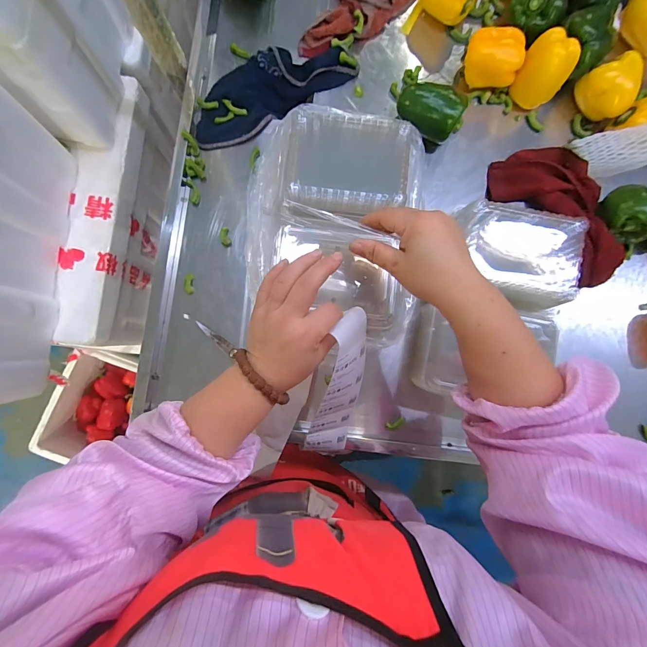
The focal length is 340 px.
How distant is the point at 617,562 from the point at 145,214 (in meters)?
0.890

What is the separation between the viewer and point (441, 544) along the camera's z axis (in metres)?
0.263

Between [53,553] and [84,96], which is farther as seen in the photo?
[84,96]

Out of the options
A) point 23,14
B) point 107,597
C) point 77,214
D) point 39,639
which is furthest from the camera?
point 77,214

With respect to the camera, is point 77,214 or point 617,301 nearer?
point 617,301

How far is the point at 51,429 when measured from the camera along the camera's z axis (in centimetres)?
100.4

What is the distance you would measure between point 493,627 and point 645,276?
62.3cm

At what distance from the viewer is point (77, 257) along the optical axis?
62.8cm

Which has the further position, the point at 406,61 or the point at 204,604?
the point at 406,61

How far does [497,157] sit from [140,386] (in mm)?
659

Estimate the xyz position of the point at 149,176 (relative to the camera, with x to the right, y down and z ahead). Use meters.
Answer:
(-0.385, -0.325, 0.763)

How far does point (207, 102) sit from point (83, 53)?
0.683 feet

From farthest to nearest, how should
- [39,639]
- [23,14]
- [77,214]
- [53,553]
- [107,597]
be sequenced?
[77,214] → [23,14] → [53,553] → [107,597] → [39,639]

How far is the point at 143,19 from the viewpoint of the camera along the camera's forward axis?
1.453ft

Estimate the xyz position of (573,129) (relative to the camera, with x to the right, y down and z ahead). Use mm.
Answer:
(411, -320, 568)

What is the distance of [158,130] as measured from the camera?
2.535 ft

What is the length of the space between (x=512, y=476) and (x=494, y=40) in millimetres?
597

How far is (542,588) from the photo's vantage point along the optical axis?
0.250m

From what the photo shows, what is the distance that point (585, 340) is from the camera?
0.556 m

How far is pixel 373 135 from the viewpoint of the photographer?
44.2 centimetres

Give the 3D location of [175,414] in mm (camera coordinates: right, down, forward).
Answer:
(-133, 82, 310)

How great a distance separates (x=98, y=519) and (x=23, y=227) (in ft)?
1.619

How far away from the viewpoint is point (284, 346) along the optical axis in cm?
31.2
